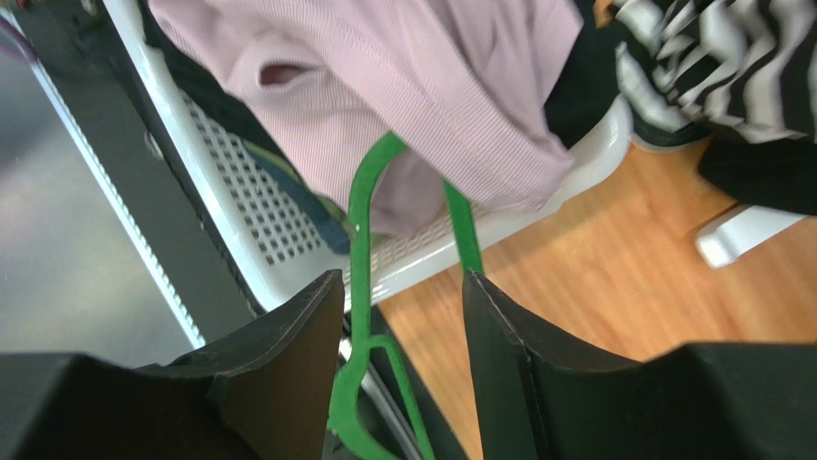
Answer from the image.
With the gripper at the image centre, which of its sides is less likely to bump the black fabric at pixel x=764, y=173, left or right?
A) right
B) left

B) left

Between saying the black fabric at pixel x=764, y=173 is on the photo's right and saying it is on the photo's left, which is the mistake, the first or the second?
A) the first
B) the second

B) the second

